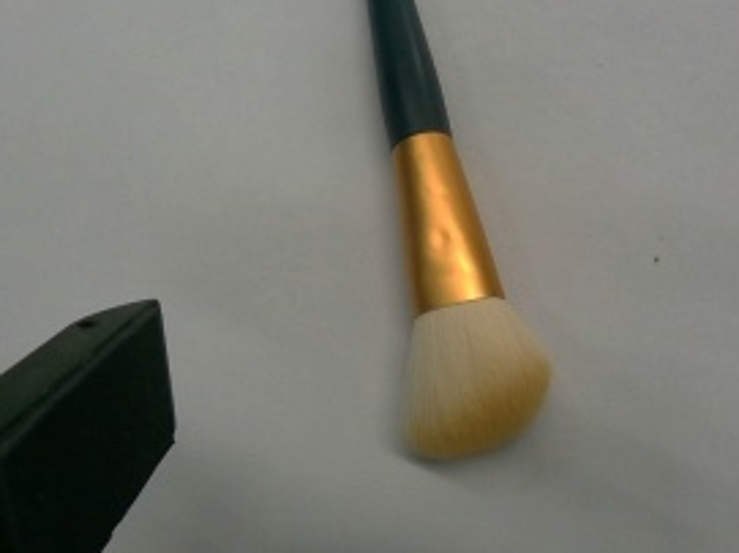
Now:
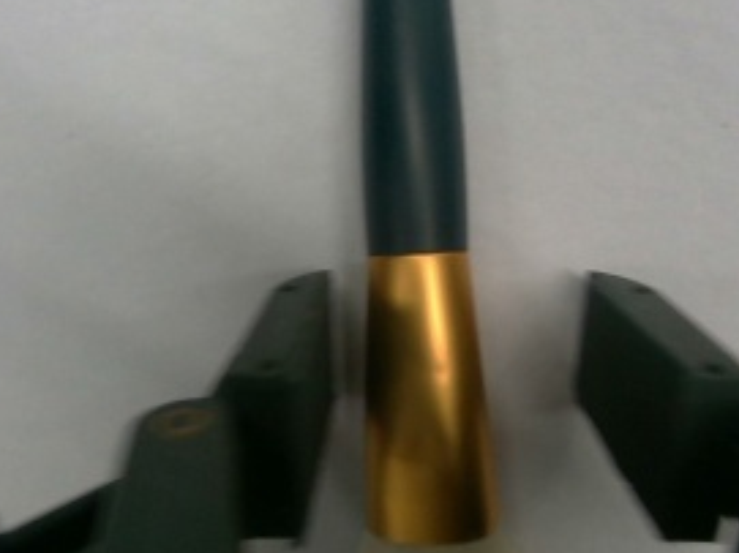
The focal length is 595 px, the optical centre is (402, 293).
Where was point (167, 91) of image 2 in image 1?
[261, 103]
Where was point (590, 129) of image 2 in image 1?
[518, 80]
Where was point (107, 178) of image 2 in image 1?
[226, 155]
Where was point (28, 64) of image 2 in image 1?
[179, 103]
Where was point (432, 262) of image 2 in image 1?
[430, 138]
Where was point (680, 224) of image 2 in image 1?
[588, 121]
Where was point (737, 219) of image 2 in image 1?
[624, 112]
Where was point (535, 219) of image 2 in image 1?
[495, 133]
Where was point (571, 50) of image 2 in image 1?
[497, 43]
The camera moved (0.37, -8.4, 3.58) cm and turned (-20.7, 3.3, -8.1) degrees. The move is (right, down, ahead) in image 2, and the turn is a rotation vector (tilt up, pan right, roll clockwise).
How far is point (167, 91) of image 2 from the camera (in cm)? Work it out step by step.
Same point in image 1: (261, 103)
Lens distortion: small
Corrected for the turn = (261, 103) rotated by (20.7, -3.3, 8.1) degrees = (241, -212)
Parallax in y = -212 - 91 = -303 px
Pixels from centre = -212 - 293 = -505 px
Depth = (focal length * move down - pixels from centre * move ahead) / parallax = (595 * (-8.4) - (-505) * 3.58) / (-303) = (-4998 - (-1807.9)) / (-303) = -3190.1 / (-303) = 10.5 cm
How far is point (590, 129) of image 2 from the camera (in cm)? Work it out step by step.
Same point in image 1: (518, 80)
Lens distortion: small
Corrected for the turn = (518, 80) rotated by (20.7, -3.3, 8.1) degrees = (557, -185)
Parallax in y = -185 - 129 = -314 px
Pixels from centre = -185 - 293 = -478 px
Depth = (focal length * move down - pixels from centre * move ahead) / parallax = (595 * (-8.4) - (-478) * 3.58) / (-314) = (-4998 - (-1711.24)) / (-314) = -3286.76 / (-314) = 10.5 cm
